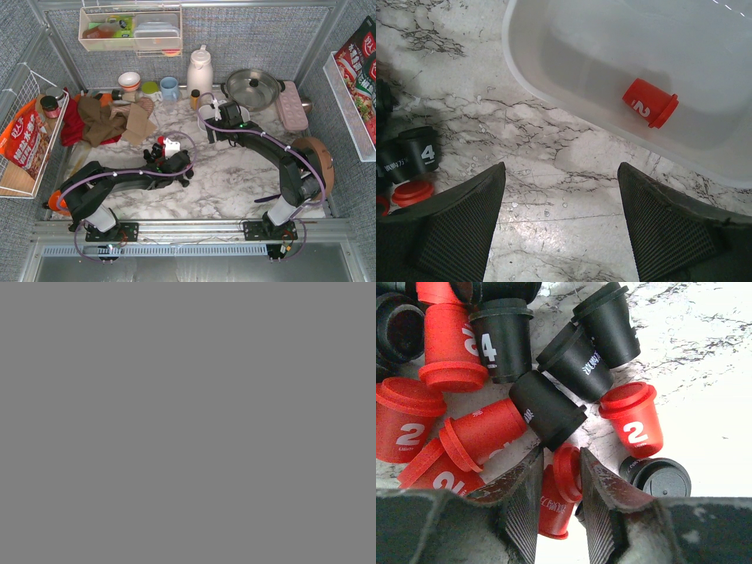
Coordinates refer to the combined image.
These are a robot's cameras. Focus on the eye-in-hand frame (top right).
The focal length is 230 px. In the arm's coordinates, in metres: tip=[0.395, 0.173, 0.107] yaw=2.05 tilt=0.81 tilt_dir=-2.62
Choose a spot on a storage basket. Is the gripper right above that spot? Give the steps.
Storage basket: pixel (552, 88)
Spot straight below the gripper: (564, 153)
Gap right in the picture ≈ -0.011 m
Gap up in the picture ≈ 0.067 m
Picture right, in the arm's axes = (cos(yaw), sin(yaw)) = (cos(2.05), sin(2.05)) = (-0.461, 0.887)
Picture up, in the arm's axes = (-sin(yaw), cos(yaw)) = (-0.887, -0.461)
Move = gap right · picture right + gap up · picture up = -0.011 · (-0.461, 0.887) + 0.067 · (-0.887, -0.461) = (-0.054, -0.041) m
New position = tip + move = (0.395, 0.173) + (-0.054, -0.041) = (0.341, 0.132) m
Distance to move = √((-0.054)² + (-0.041)²) = 0.068 m
Lined up (within 0.02 m)? 0.068 ≥ 0.02, so no
